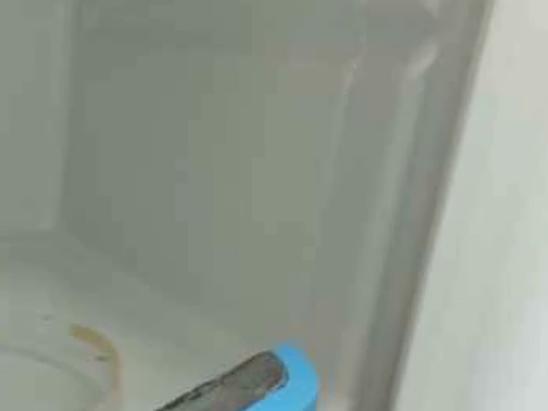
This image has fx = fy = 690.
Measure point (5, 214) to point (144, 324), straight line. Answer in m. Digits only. 0.155
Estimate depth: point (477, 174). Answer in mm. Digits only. 214
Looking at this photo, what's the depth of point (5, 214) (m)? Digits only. 0.439
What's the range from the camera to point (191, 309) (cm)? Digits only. 34.7
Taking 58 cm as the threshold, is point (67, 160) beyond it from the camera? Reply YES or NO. NO.
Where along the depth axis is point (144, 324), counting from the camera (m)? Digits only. 0.343
